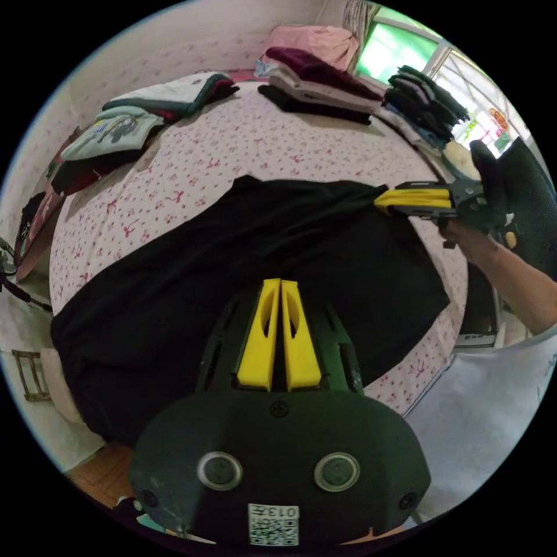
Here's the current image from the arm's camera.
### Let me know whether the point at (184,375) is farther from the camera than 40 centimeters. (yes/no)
No

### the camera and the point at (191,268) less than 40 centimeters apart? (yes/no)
Yes

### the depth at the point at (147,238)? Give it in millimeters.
Roughly 206 millimeters

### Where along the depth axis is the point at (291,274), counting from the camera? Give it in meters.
Roughly 0.210 meters

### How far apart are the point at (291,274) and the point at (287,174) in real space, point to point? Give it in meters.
Roughly 0.206 meters

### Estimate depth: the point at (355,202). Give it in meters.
Roughly 0.253 meters

